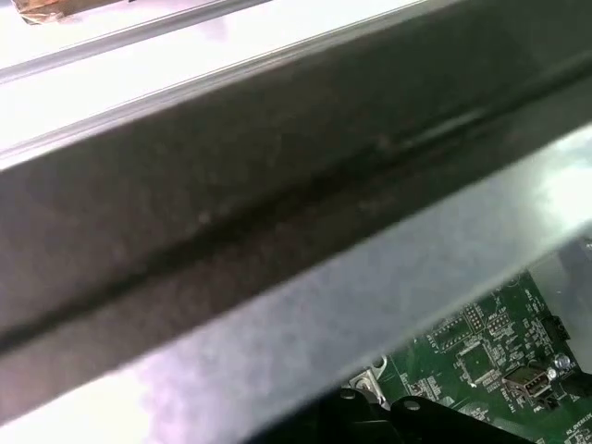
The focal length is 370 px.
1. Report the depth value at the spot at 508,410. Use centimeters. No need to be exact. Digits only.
18
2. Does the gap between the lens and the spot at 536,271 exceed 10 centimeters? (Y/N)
Y
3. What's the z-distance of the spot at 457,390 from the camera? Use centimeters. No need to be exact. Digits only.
18
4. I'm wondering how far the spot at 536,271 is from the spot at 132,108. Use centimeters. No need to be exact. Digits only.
24
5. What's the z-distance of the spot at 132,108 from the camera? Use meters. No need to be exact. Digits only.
0.19
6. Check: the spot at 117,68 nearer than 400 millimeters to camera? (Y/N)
Y
